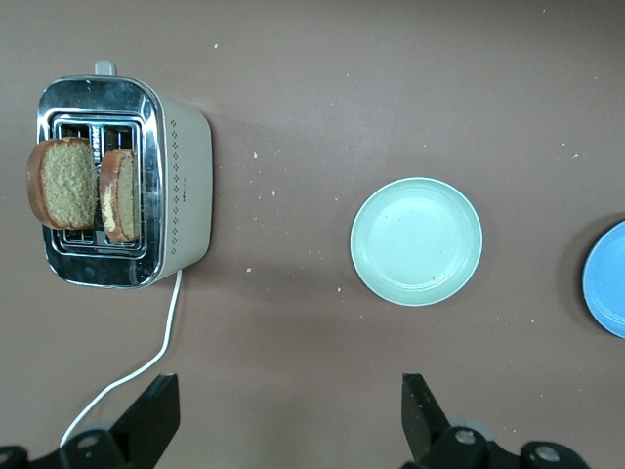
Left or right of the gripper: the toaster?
left

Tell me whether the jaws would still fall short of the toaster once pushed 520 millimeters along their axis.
no

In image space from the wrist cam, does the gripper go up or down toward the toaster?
up

